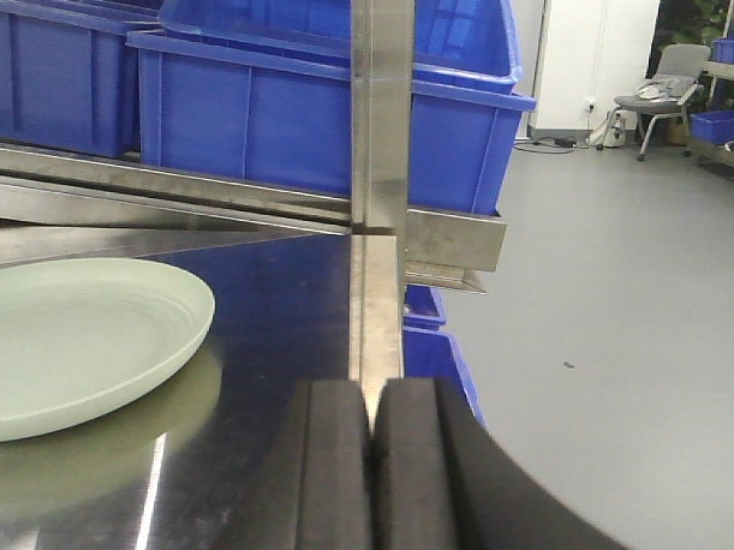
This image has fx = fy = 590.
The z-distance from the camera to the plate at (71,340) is 43.1 cm.
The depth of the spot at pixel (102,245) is 64.0 cm.
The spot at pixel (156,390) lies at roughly 39.2 cm from the camera.
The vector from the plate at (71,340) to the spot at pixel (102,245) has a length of 23.4 cm.
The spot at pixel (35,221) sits 68.8 cm from the camera.
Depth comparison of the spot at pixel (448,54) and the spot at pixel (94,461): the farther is the spot at pixel (448,54).
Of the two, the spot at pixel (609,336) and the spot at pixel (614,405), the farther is the spot at pixel (609,336).
